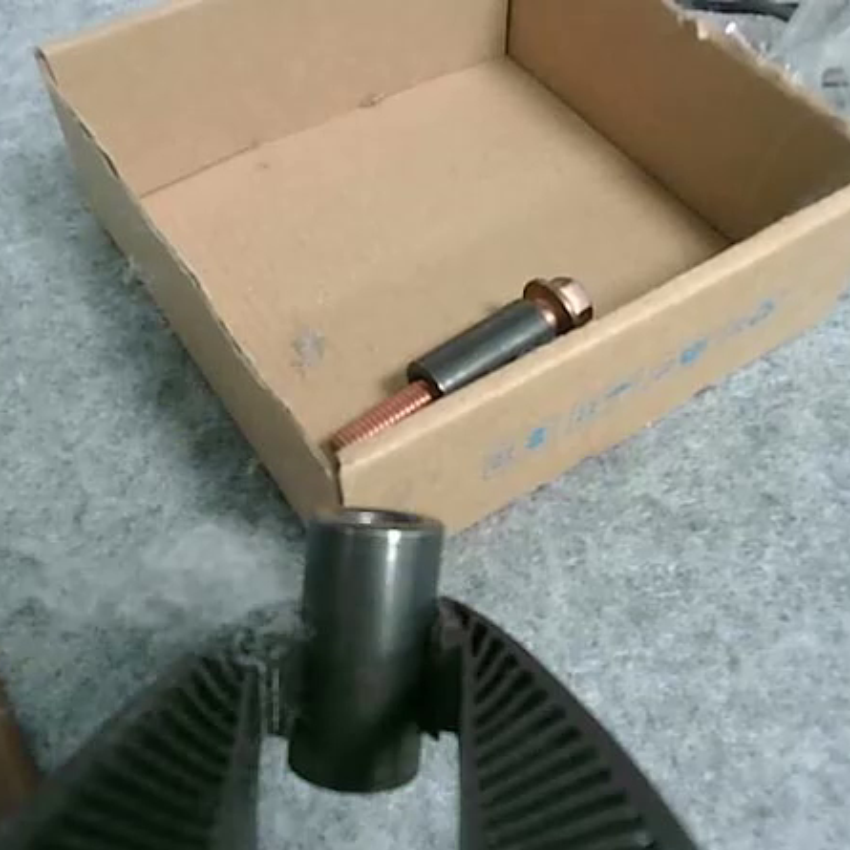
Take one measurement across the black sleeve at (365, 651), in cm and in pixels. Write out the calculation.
True span ≈ 1.8 cm
Edges: (303, 643), (427, 659)
Apparent span = √((427 - 303)² + (659 - 643)²) = 125 px
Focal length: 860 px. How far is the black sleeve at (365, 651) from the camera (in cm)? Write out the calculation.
Depth = focal length · true span / apparent span = 860 · 1.8 / 125 = 12.4 cm
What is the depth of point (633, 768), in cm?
9.0
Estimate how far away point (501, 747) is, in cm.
9.6
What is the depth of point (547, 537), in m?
0.20
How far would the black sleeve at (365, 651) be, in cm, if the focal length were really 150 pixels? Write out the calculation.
Depth = focal length · true span / apparent span = 150 · 1.8 / 125 = 2.2 cm
